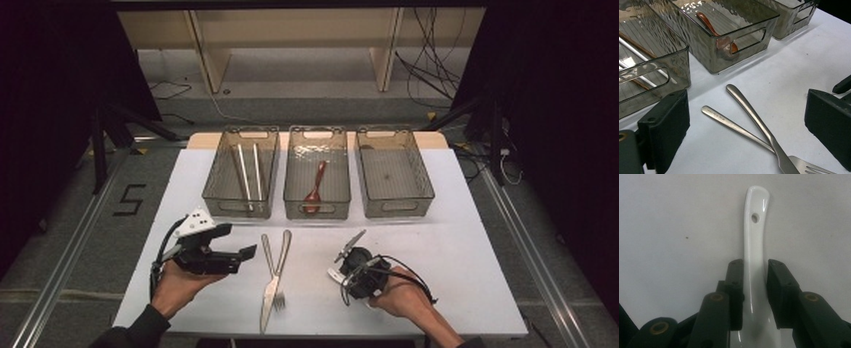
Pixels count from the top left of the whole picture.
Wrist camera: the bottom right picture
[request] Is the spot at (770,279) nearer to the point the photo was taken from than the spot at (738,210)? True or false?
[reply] True.
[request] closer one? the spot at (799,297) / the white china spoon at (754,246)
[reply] The spot at (799,297).
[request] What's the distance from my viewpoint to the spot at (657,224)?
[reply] About 11.8 cm.
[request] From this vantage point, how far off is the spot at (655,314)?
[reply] About 11.8 cm.
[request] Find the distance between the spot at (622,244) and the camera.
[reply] About 11.9 cm.
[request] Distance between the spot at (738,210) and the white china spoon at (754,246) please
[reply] About 3.0 cm.
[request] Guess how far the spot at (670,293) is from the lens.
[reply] About 11.7 cm.
